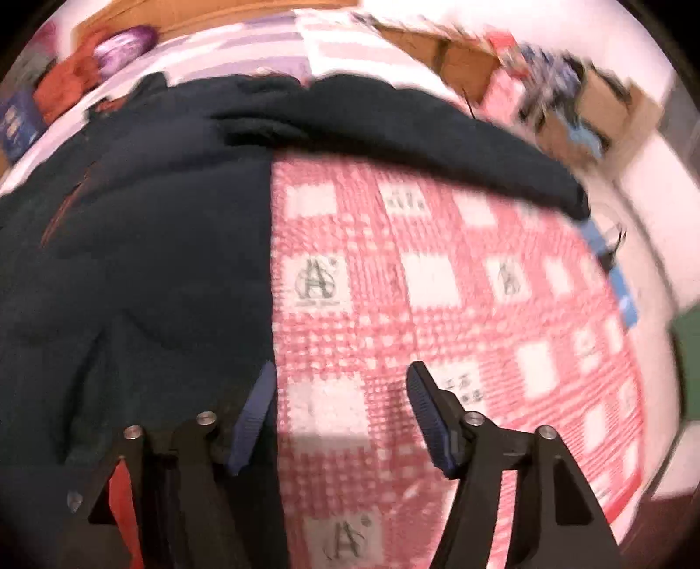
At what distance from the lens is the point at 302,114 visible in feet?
0.613

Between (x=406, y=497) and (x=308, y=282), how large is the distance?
137 mm

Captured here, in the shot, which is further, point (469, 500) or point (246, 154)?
point (246, 154)

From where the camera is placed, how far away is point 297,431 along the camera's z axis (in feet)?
0.400

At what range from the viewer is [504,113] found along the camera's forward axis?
137.9cm

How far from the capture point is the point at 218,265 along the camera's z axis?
13.8 centimetres

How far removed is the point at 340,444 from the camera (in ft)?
0.401

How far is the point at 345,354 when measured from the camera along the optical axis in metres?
0.145

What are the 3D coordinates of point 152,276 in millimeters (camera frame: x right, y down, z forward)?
(-108, -10, 123)

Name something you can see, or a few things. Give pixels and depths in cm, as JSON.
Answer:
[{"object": "red checked cloth", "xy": [460, 285], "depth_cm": 17.8}]

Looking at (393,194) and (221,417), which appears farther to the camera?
(393,194)

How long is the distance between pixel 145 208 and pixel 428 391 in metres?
0.197

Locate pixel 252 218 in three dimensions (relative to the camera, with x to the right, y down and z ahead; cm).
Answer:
(-6.0, -4.9, 16.0)

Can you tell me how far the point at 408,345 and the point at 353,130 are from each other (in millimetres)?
175

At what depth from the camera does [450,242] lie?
0.639ft

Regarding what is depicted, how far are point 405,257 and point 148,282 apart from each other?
164 millimetres

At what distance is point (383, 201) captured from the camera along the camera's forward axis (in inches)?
7.97

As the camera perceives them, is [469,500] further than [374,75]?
No
